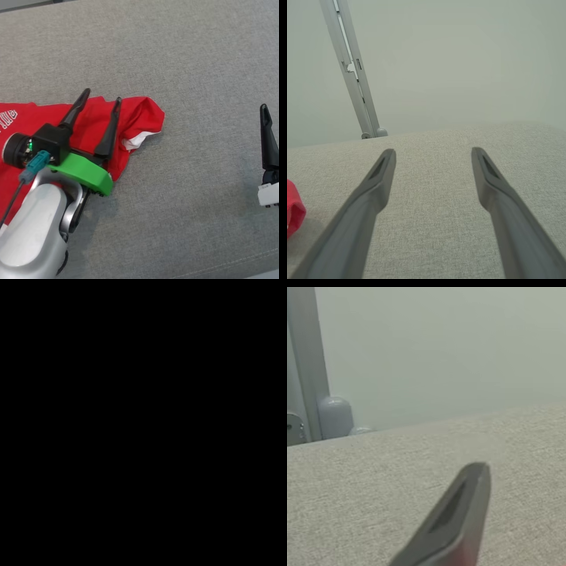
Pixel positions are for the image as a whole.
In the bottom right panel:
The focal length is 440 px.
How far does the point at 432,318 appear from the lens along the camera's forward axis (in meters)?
0.643

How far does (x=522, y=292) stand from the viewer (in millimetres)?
662

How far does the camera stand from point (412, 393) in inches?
27.17

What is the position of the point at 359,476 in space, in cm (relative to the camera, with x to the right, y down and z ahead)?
(-4.0, 3.1, 29.6)

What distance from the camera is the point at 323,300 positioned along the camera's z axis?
0.593 m

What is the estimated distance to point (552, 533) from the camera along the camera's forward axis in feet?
0.762

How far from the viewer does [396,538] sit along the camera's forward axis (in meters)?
0.238

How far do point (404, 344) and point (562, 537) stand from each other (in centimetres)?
46.7

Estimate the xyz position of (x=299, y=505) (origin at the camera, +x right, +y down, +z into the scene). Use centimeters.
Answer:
(-6.8, 4.5, 27.2)

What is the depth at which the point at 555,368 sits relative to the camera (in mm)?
751

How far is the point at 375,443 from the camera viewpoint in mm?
335

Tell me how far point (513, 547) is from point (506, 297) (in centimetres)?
51.1

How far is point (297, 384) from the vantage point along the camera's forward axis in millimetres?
624

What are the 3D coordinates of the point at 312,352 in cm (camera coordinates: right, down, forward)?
(-13.5, -9.3, 61.7)

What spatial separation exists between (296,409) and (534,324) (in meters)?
0.368
